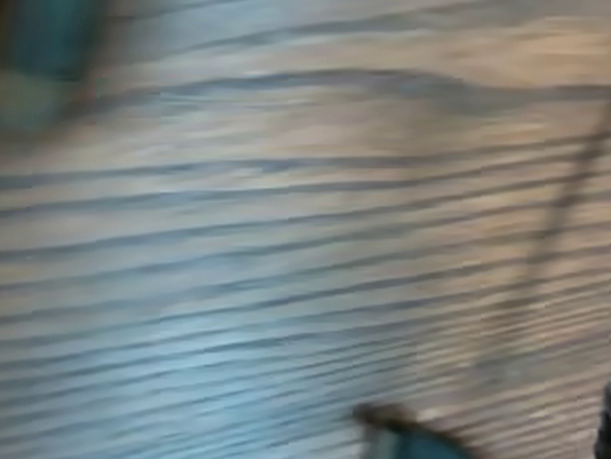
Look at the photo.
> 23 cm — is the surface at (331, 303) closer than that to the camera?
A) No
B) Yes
B
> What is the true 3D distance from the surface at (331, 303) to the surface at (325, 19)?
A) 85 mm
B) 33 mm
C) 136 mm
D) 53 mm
D
